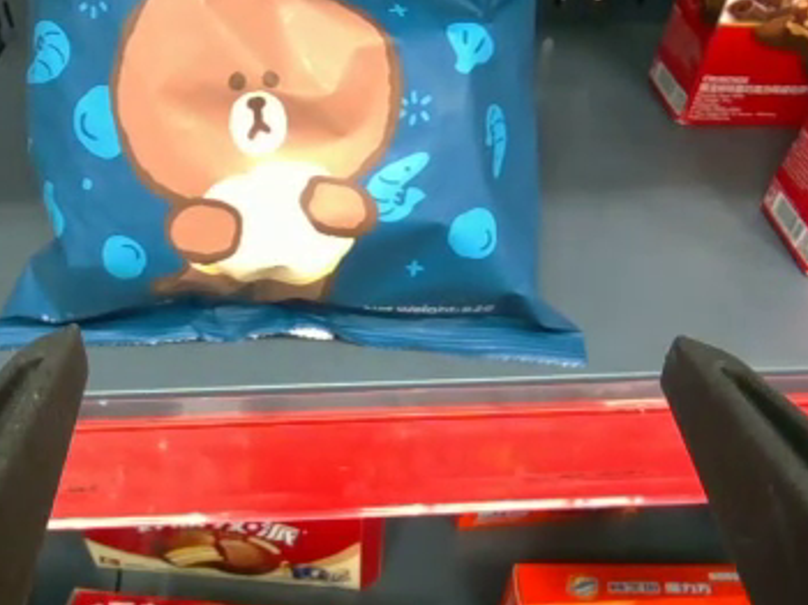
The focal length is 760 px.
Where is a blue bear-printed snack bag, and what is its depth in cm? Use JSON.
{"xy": [280, 105], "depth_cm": 22.6}
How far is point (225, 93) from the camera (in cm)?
22.4
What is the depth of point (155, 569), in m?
0.666
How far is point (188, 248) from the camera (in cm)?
24.4
